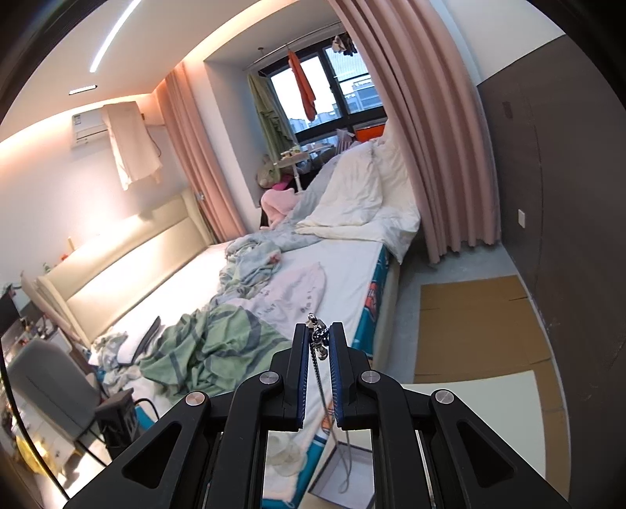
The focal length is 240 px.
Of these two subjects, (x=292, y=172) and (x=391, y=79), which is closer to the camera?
(x=391, y=79)

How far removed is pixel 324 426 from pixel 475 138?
1.69 m

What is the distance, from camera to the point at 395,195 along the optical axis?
5.096ft

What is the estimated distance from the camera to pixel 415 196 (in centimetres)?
136.5

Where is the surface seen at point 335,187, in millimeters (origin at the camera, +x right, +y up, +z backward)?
(138, 596, -1703)

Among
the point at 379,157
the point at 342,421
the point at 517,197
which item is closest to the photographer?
the point at 342,421

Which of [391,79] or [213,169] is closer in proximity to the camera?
[391,79]

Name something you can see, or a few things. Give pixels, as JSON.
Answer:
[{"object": "silver chain necklace", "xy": [319, 337]}]

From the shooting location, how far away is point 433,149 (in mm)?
1271

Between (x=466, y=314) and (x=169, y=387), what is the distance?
54.18 inches

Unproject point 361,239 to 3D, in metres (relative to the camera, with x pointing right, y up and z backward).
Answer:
(0.236, 0.157, -1.249)

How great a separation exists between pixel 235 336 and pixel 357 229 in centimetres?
85.7

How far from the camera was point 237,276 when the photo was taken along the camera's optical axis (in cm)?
115.5

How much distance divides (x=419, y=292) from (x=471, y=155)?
984 millimetres

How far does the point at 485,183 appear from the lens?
1246 mm

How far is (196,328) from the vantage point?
0.74 m

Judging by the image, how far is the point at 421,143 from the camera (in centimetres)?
124.6

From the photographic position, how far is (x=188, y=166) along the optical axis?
2077mm
